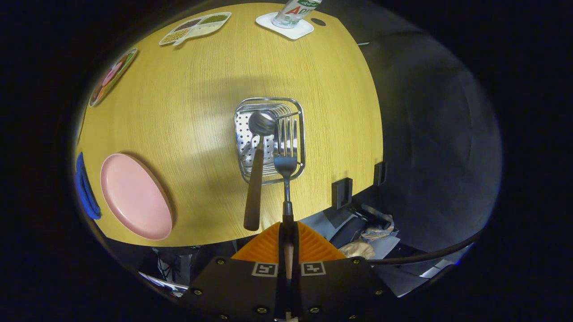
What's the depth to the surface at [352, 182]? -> Approximately 40.2 cm.
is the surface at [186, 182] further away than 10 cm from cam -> Yes
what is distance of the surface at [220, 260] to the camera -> 6.2 cm.
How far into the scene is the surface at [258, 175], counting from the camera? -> The surface at [258, 175] sits about 15.0 cm away.
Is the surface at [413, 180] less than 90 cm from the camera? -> Yes
